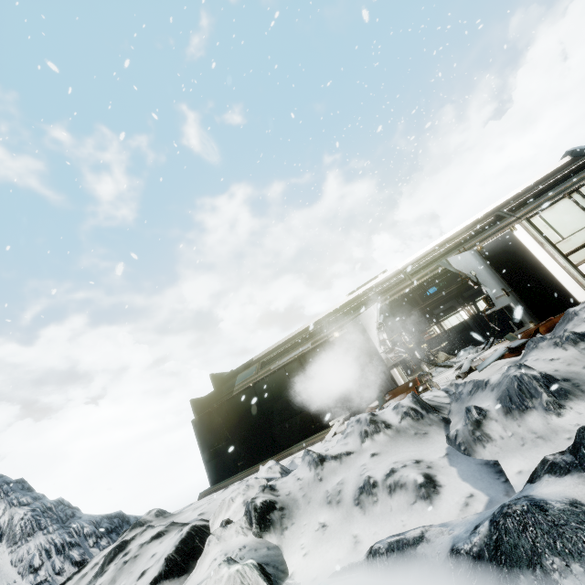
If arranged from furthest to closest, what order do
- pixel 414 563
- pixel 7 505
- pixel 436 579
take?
1. pixel 7 505
2. pixel 414 563
3. pixel 436 579

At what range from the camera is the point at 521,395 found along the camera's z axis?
13.8 feet

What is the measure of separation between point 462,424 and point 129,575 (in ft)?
22.0

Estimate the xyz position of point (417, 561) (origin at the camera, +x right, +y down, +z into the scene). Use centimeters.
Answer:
(130, 280, 304)

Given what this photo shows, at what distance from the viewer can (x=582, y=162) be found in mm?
9469

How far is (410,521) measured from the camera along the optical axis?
3615 mm

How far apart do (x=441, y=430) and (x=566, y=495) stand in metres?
2.70

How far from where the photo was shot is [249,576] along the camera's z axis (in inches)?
145

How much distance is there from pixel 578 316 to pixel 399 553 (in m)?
5.23

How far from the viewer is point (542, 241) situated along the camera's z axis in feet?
27.6

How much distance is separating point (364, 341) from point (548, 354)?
17.4 ft

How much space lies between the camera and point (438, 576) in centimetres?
277

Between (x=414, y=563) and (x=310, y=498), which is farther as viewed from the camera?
(x=310, y=498)

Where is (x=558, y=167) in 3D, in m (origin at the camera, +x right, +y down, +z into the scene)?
(9.82, -4.62, 10.82)

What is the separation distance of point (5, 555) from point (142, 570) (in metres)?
6.93

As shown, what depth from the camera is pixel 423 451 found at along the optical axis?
15.7ft

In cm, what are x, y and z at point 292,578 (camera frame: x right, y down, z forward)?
(1, 383, 393)

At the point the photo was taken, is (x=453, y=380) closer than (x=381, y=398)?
Yes

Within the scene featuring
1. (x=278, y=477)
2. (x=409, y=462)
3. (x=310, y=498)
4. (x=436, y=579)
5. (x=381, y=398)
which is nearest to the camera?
(x=436, y=579)

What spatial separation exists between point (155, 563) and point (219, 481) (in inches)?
268

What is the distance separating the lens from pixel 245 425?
11.6m

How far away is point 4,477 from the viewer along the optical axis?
1105 centimetres

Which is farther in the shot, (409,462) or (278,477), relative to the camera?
(278,477)
